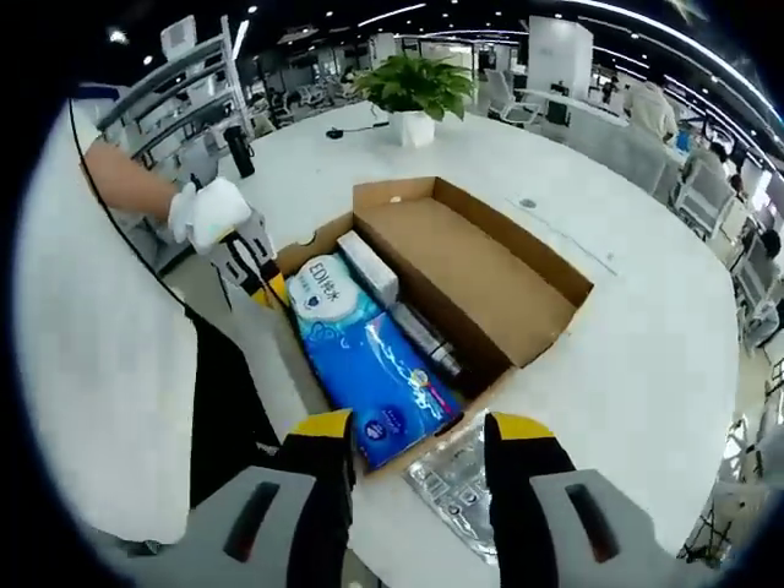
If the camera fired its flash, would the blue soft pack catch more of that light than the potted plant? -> Yes
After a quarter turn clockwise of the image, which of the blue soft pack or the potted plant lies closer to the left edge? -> The blue soft pack
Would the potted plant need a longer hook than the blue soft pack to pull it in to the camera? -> Yes
